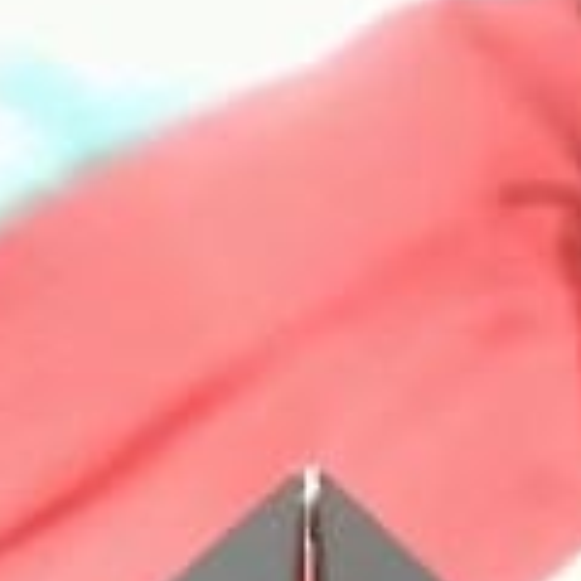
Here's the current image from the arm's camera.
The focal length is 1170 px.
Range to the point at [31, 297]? Close to 27.4 cm.
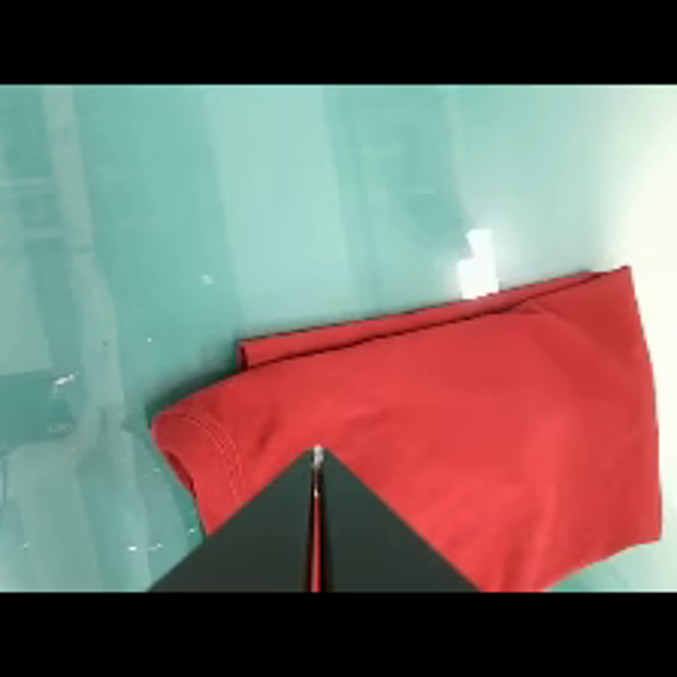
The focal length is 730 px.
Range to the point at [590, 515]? Close to 47.6 cm.
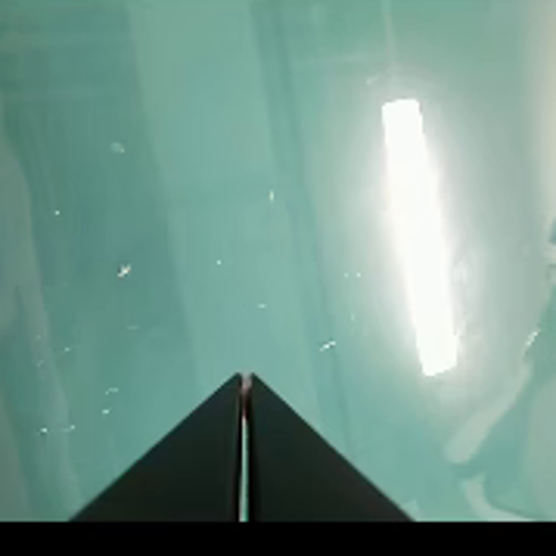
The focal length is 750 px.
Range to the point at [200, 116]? Close to 39.3 cm.
